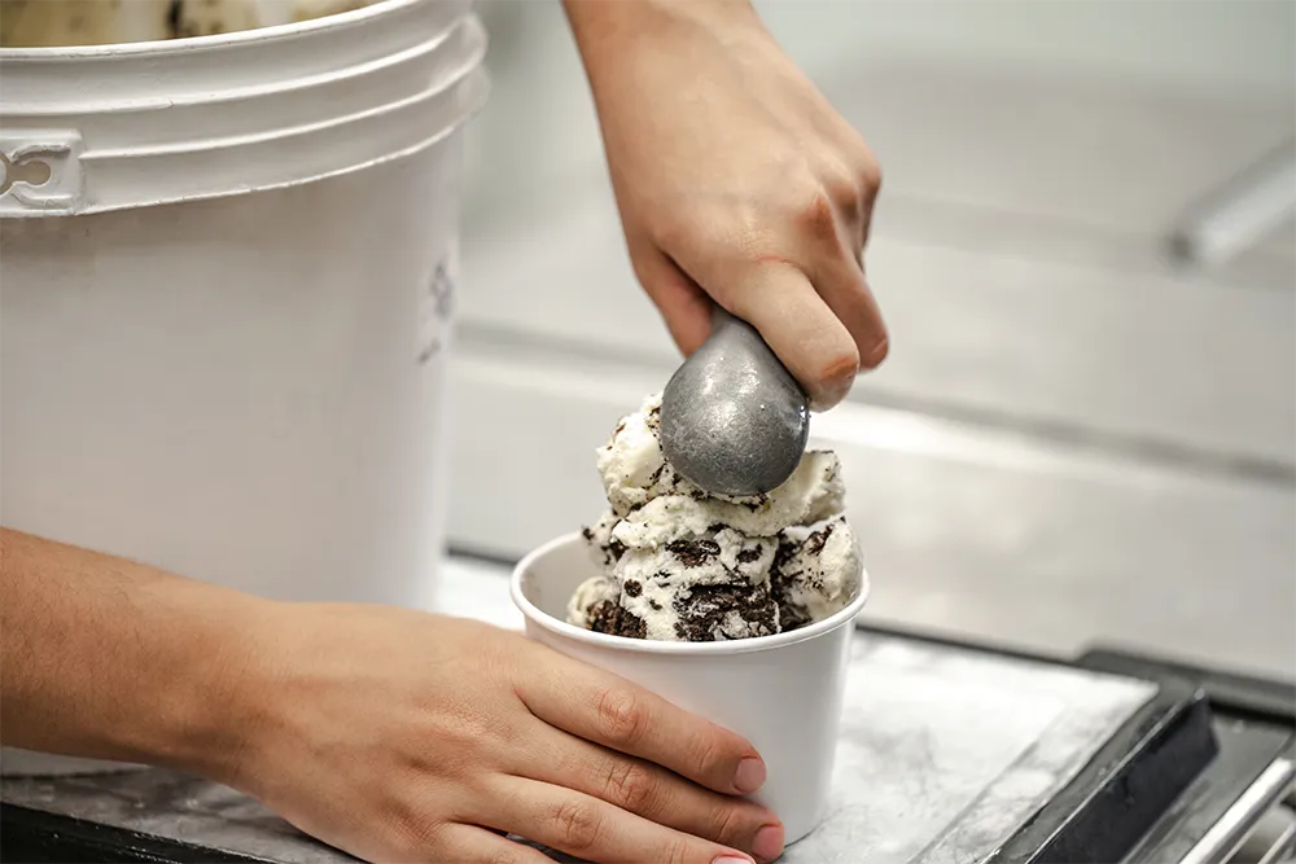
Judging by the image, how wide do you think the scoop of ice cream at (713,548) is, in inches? Approx. 3 inches.
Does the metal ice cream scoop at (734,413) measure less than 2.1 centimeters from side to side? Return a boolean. False
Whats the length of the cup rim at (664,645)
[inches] Approx. 4 inches.
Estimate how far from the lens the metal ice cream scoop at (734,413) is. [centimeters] Approx. 72 centimeters.
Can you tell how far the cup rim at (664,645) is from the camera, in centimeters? Approx. 72 centimeters.
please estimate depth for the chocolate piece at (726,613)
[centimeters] Approx. 73 centimeters.
